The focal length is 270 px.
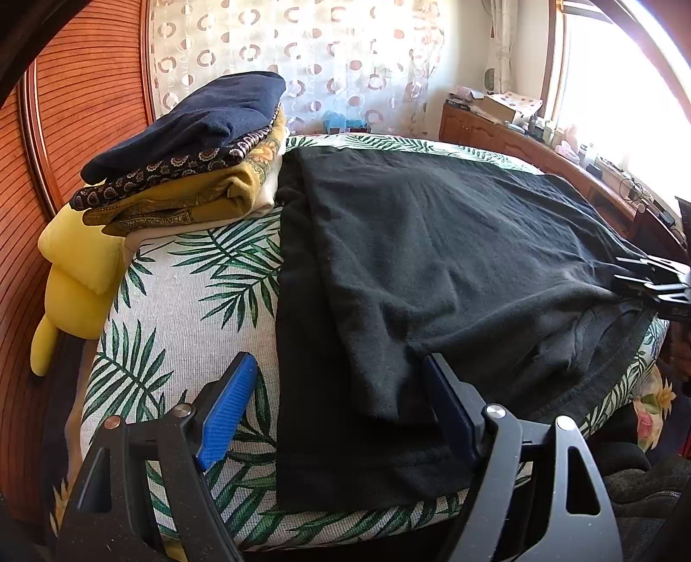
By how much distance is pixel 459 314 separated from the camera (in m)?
0.127

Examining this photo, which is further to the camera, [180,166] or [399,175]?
[399,175]

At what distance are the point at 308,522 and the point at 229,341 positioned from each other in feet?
0.297

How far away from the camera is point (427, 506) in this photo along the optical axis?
0.077 metres

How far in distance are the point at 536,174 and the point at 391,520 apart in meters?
0.556

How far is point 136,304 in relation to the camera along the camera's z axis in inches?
5.22

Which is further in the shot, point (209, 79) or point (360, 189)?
point (209, 79)

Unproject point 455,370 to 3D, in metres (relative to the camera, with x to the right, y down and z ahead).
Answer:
(0.052, 0.035, 0.109)

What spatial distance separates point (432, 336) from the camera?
11.7 cm

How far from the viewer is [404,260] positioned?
14.5 cm

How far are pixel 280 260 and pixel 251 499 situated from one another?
0.134m

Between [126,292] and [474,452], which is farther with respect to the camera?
[126,292]

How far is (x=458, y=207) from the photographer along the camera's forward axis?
202 millimetres

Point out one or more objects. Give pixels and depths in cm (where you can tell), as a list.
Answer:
- wooden headboard (82, 78)
- wooden dresser (562, 160)
- yellow cushion (78, 277)
- leaf-print bed (182, 303): 13.7 cm
- large black garment (432, 260): 15.0 cm

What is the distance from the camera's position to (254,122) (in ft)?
0.619

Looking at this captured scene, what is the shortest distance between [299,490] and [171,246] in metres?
0.183

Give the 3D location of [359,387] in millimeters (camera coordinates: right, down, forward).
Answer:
(8, 35, 96)

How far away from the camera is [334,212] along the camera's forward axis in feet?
0.554
